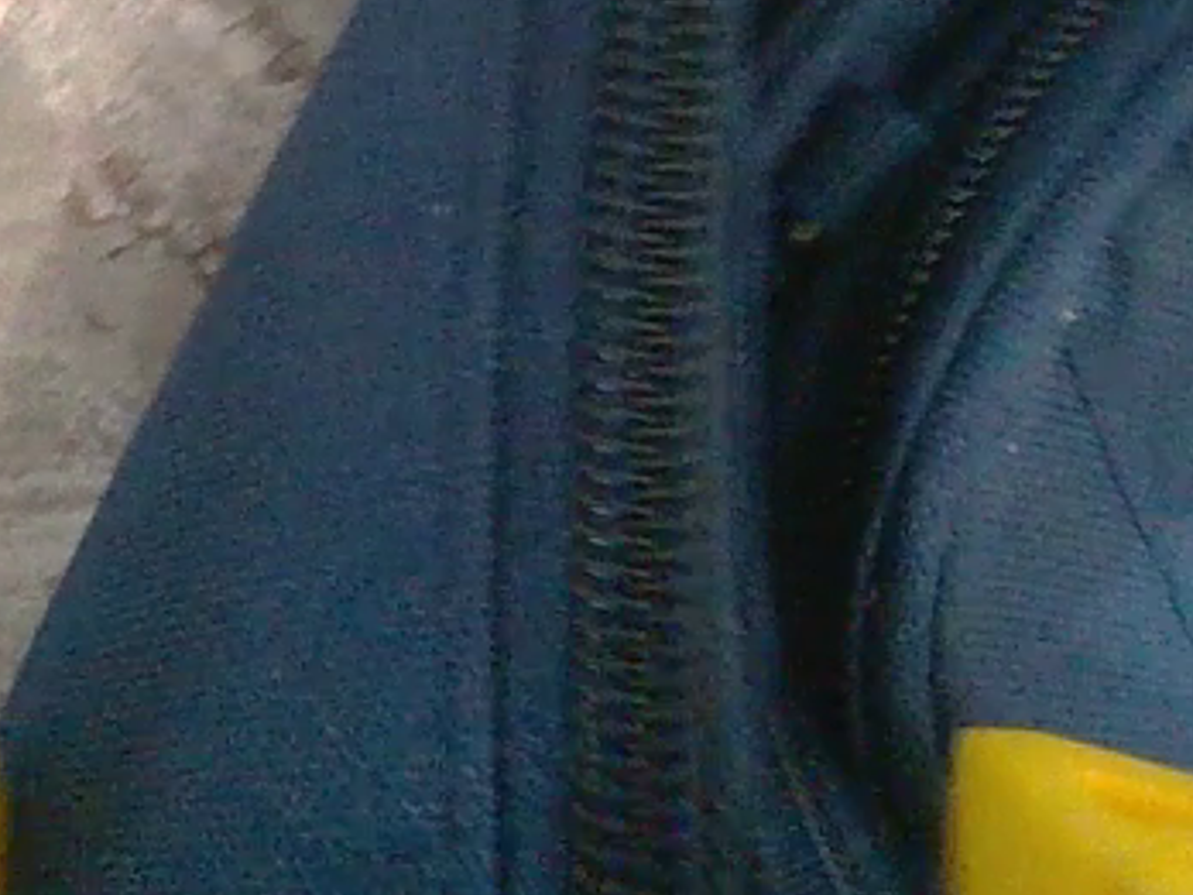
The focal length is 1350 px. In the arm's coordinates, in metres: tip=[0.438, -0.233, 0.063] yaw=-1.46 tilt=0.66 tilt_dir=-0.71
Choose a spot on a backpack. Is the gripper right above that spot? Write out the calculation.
Backpack: pixel (879, 265)
Going straight down, the gripper lands at: (451, 800)
Offset right in the picture ≈ 0.041 m
Offset up in the picture ≈ 0.037 m
Picture right, in the arm's axes = (cos(yaw), sin(yaw)) = (cos(-1.46), sin(-1.46)) = (0.111, -0.994)
Picture up, in the arm's axes = (-sin(yaw), cos(yaw)) = (0.994, 0.111)
Move = offset right · picture right + offset up · picture up = 0.041 · (0.111, -0.994) + 0.037 · (0.994, 0.111) = (0.041, -0.037) m
Goal = tip + move = (0.438, -0.233) + (0.041, -0.037) = (0.479, -0.270) m
Distance to move = √(0.041² + (-0.037)²) = 0.055 m
Lined up (within 0.02 m)? 0.055 ≥ 0.02, so no
